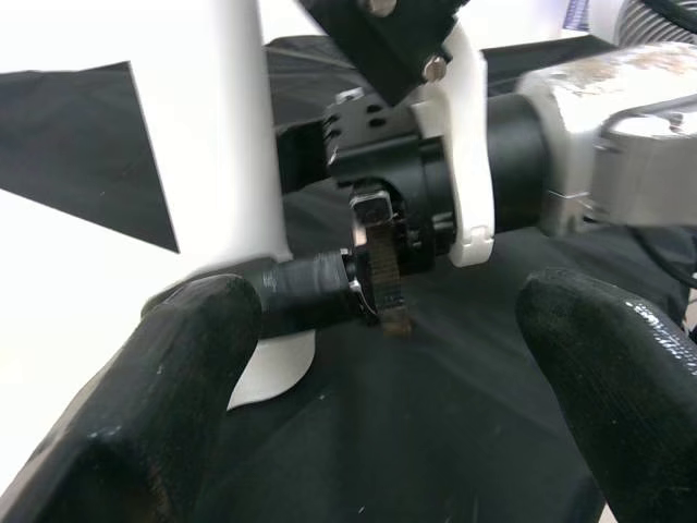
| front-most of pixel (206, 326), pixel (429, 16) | pixel (206, 326) |
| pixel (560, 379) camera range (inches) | 3.3 |
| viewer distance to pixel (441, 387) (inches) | 7.5 |
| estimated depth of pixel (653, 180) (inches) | 4.9 |
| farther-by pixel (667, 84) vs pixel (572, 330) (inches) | 1.7 |
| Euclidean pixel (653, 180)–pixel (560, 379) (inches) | 3.0 |
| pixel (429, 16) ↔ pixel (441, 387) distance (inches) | 5.7 |
